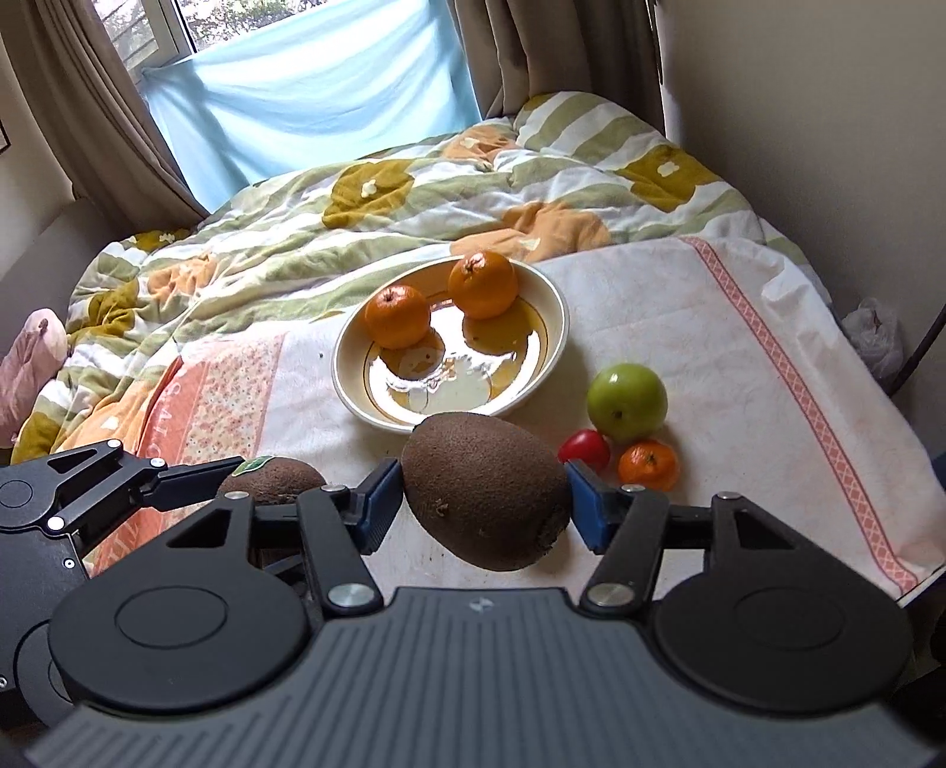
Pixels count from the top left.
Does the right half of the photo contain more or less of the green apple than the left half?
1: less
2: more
2: more

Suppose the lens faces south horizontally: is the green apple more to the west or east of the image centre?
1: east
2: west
2: west

